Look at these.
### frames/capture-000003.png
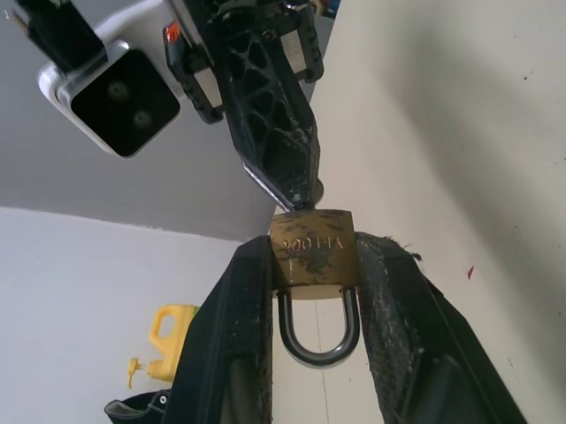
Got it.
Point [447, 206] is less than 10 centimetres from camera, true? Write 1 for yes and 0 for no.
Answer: 0
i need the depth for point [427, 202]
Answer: 21.4 centimetres
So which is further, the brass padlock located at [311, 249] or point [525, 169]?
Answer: Point [525, 169]
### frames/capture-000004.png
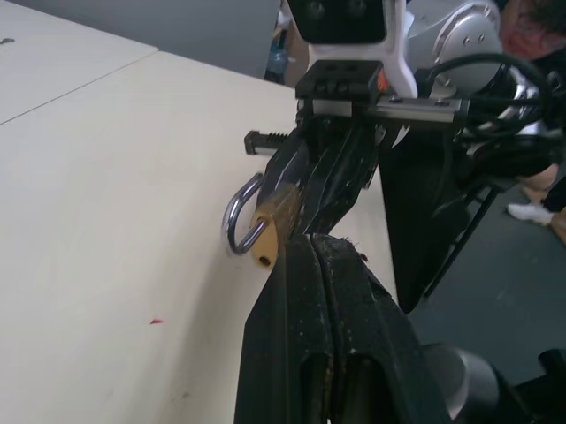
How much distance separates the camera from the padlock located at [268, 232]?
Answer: 11.5 centimetres
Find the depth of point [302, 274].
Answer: 7.3 centimetres
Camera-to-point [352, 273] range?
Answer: 7.2 centimetres
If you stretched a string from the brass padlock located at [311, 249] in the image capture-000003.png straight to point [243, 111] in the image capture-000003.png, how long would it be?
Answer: 5.0 centimetres
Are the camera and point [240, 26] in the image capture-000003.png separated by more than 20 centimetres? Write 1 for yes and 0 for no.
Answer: 0
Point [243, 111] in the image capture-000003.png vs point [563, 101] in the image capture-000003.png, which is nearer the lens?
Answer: Point [243, 111] in the image capture-000003.png
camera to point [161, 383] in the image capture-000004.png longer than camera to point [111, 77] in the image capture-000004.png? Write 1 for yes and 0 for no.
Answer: 0
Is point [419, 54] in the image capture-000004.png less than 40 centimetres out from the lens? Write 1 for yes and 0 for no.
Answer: 1
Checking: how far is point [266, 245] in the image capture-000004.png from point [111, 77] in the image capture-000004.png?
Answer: 43.6 centimetres
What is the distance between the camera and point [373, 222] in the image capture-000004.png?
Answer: 35.7 centimetres
